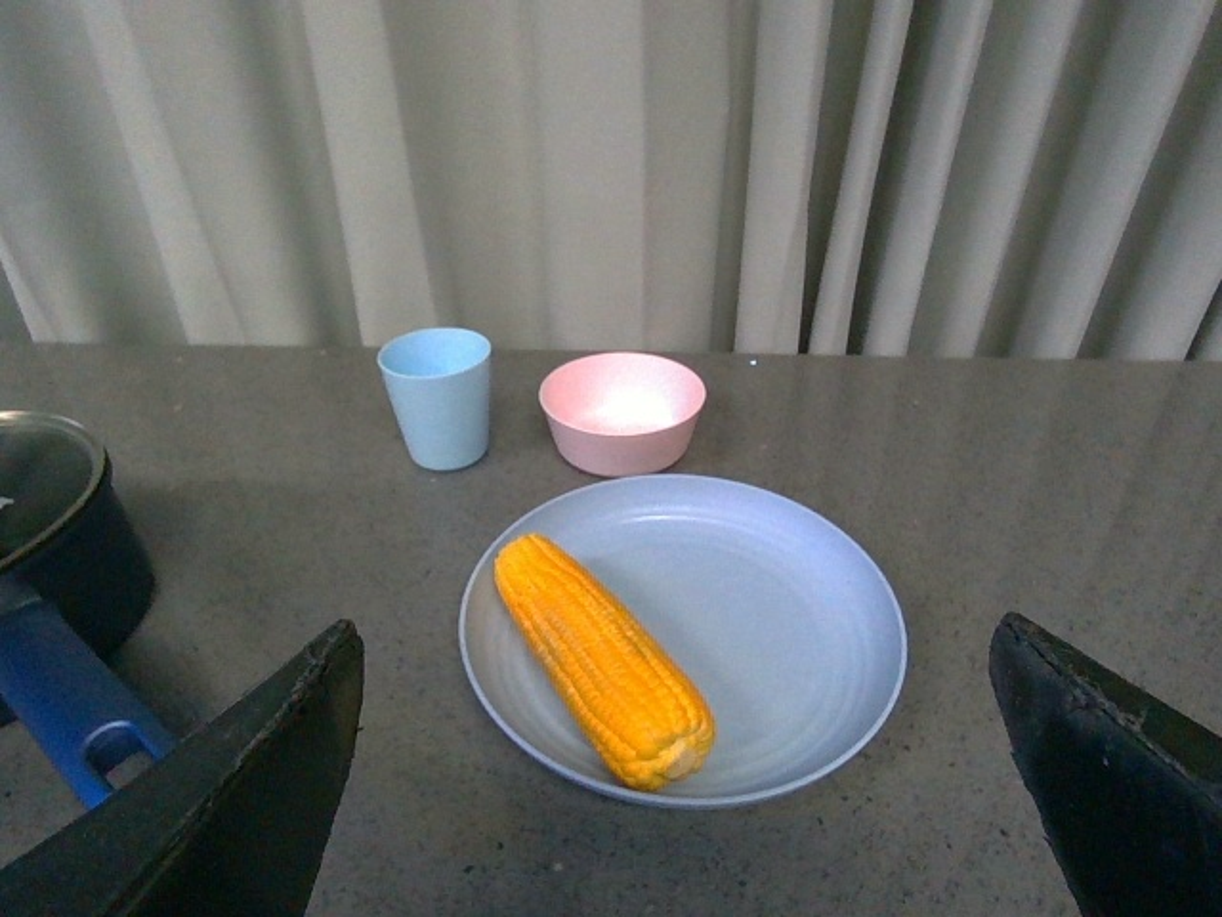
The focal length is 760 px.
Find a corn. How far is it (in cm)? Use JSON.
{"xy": [642, 715], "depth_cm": 31.5}
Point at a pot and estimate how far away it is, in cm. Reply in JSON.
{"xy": [73, 562], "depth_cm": 36.8}
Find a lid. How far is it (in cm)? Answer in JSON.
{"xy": [52, 467], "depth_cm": 43.2}
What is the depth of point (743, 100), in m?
0.604
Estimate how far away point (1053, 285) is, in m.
0.672
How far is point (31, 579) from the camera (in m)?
0.346
